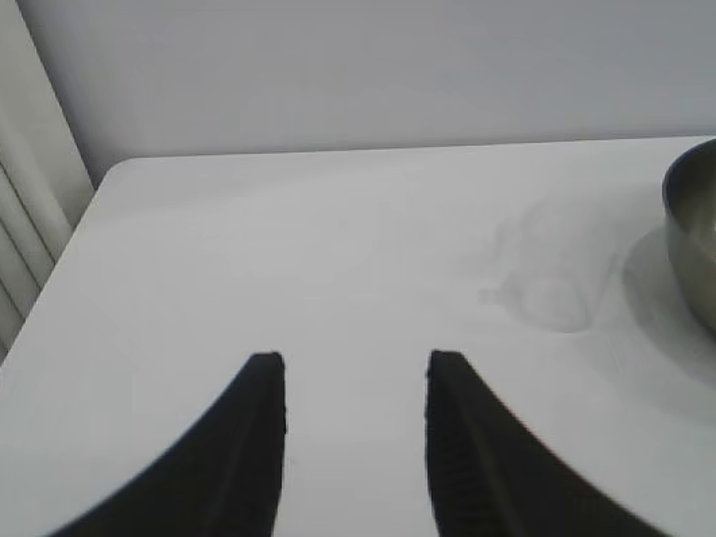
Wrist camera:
Question: If I'm looking through this camera, how far away is point (12,483)?
Answer: 16.6 in

Question: distance camera point (247,355)
Answer: 19.4 in

Question: Estimate how far from the lens point (30,232) is.
Answer: 24.3 in

Question: Point (375,435) is it farther from camera than point (394,316)? (yes/no)
Answer: No

Question: More than 10 in between the camera and point (263,150)? (yes/no)
Answer: Yes

